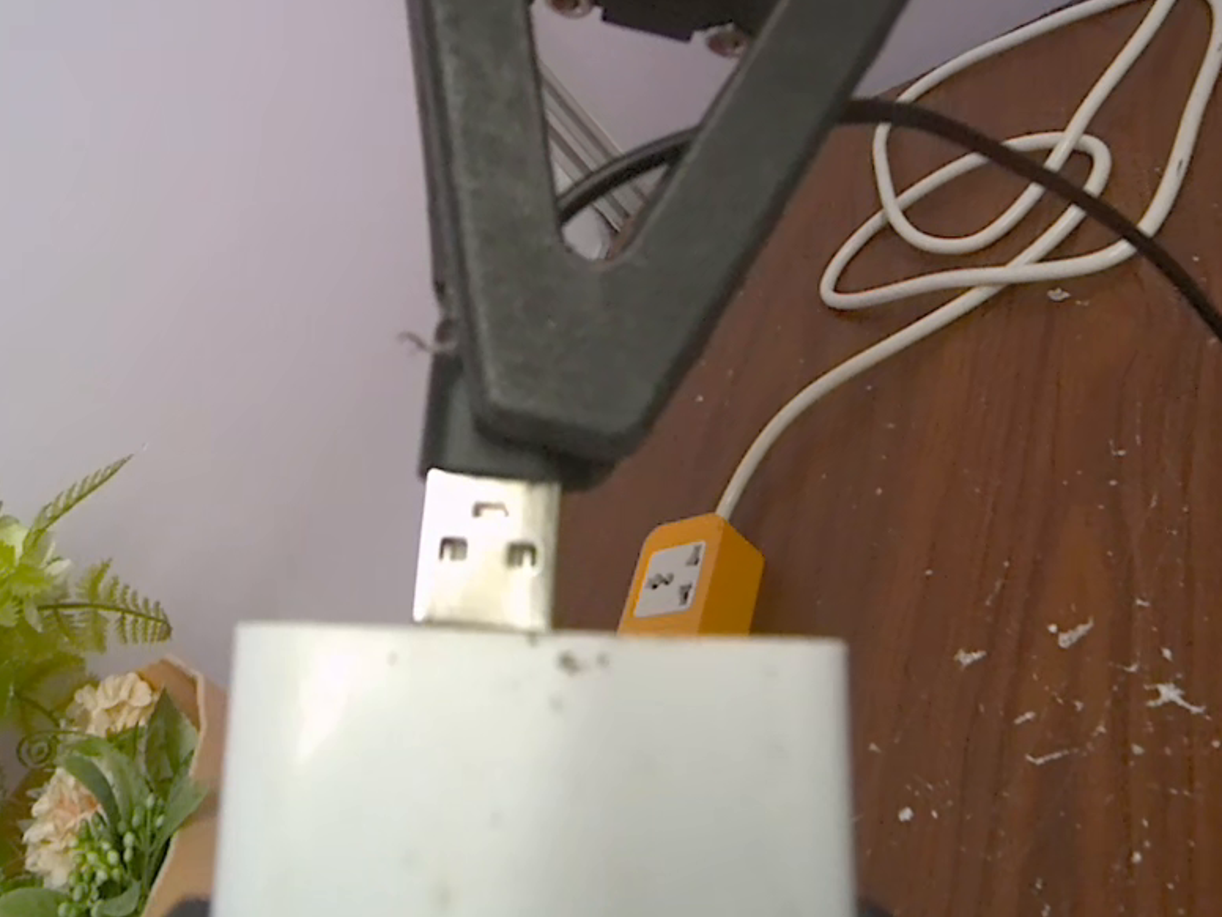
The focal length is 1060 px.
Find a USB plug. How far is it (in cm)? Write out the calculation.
Location: (484, 550)
Edge pixels: (421, 545), (554, 558)
Size in pixels = sqrt((554 - 421)^2 + (558 - 545)^2) = 134 px
Real size ≈ 1.1 cm
Distance from the camera = focal length * real size / size in pixels = 1060 * 1.1 / 134 = 8.7 cm
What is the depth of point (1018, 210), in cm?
49.7
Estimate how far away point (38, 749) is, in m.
0.39
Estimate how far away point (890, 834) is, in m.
0.36
